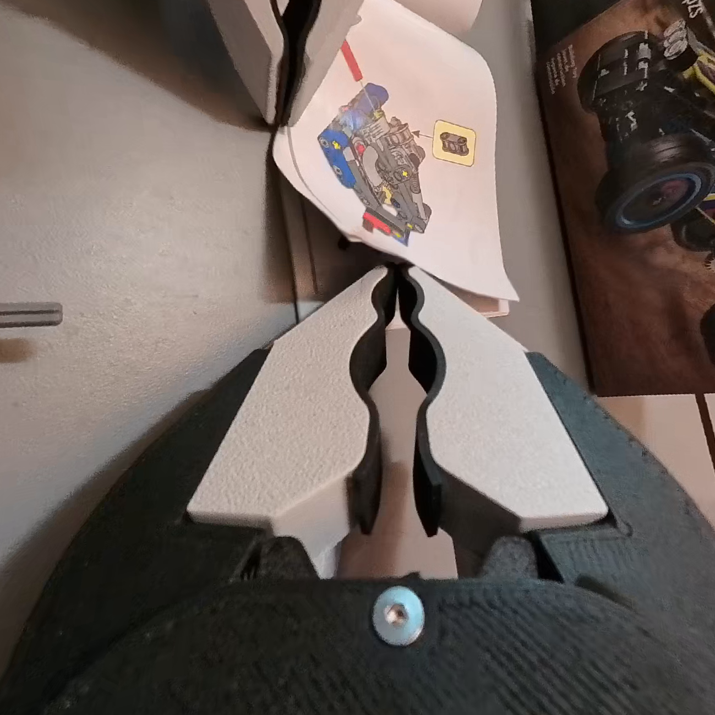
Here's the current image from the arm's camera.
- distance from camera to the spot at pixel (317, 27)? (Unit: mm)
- 107 mm.
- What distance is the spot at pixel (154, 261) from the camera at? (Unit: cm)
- 11.3 cm.
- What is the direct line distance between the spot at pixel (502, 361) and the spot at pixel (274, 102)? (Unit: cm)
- 9.9 cm.
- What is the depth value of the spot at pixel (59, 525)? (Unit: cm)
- 10.1 cm.
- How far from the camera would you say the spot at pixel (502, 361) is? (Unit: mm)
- 90 mm.
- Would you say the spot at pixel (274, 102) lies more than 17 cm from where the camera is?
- Nope.
